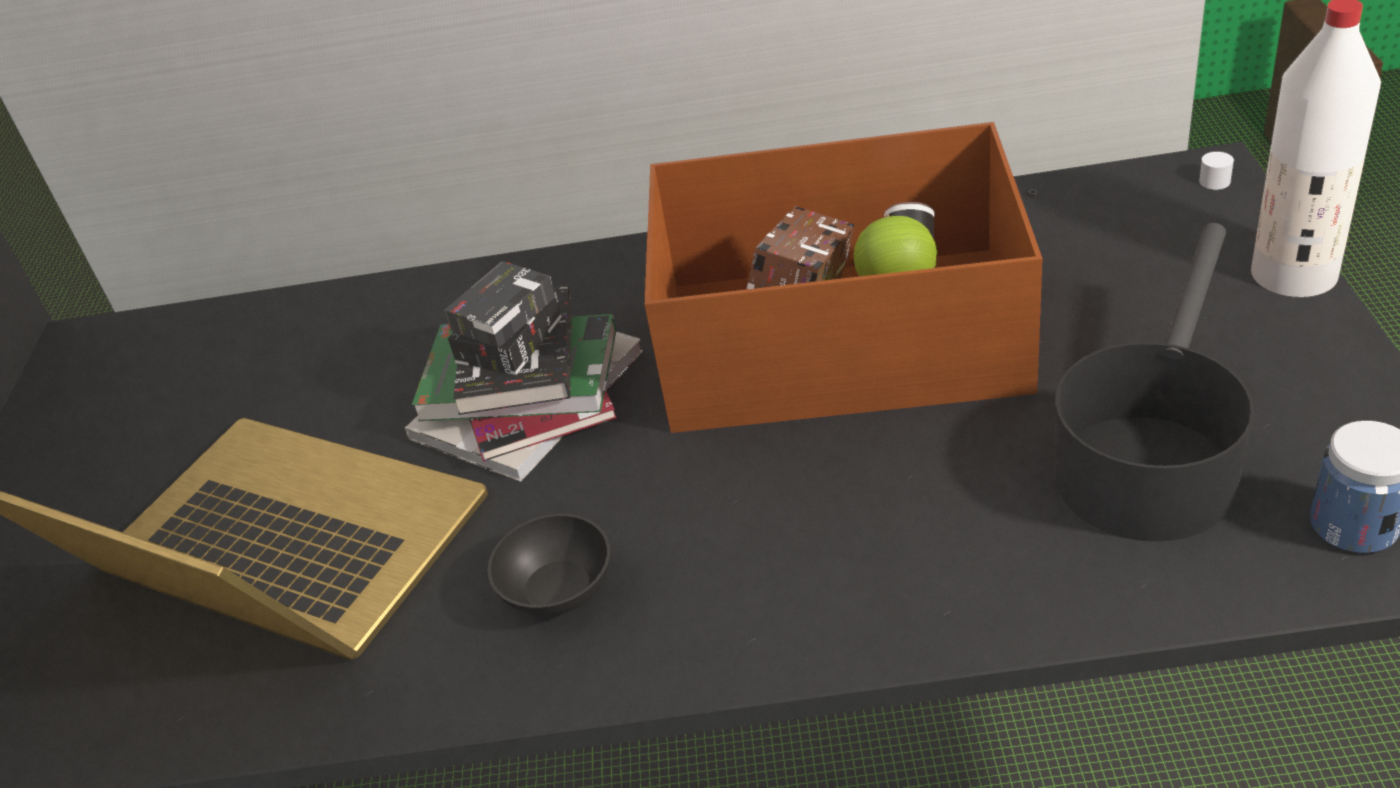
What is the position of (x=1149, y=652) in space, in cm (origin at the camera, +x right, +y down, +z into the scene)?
(37.6, 21.6, 111.2)

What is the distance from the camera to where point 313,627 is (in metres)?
1.154

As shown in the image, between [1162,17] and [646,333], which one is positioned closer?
[646,333]

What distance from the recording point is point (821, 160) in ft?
4.843

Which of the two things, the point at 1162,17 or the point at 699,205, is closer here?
the point at 699,205

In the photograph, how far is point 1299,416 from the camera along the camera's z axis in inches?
50.80

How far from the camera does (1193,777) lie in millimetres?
1839

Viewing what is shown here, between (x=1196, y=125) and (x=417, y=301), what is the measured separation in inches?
83.96

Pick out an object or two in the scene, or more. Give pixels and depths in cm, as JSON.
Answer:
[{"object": "jar", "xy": [1359, 488], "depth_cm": 110.8}, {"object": "cylinder", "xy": [1216, 170], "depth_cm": 157.5}]

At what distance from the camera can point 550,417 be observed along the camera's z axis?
139.5 cm

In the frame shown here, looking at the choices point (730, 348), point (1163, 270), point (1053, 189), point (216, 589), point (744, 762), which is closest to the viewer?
point (216, 589)

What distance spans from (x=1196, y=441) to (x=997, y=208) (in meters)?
0.344

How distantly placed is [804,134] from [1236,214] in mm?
580

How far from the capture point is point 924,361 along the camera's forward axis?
1336mm

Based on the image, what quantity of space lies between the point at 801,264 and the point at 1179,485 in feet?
1.388

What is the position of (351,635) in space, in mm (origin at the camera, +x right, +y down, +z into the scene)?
(-322, 223, 1228)

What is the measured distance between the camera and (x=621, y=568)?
4.137ft

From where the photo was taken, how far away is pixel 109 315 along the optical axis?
1713 millimetres
